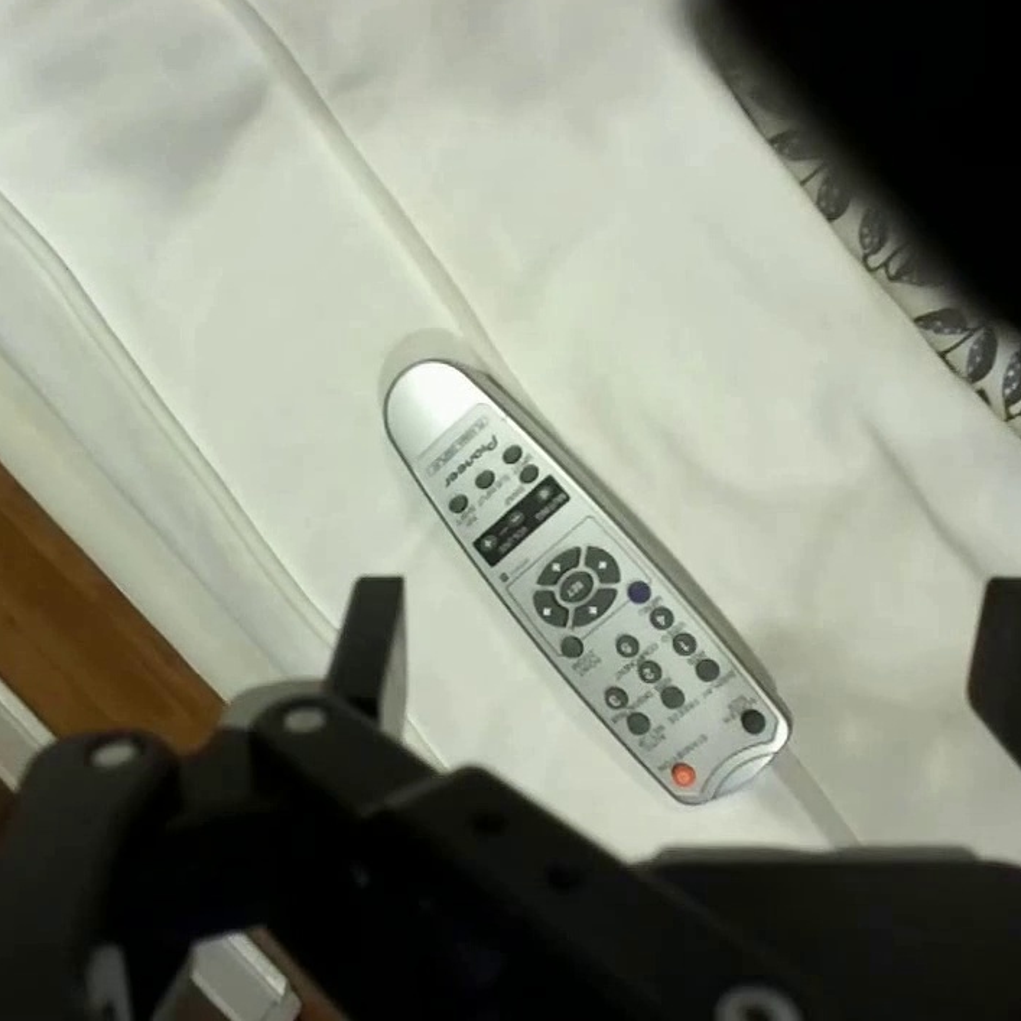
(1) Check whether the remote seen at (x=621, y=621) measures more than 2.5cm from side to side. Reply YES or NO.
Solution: YES
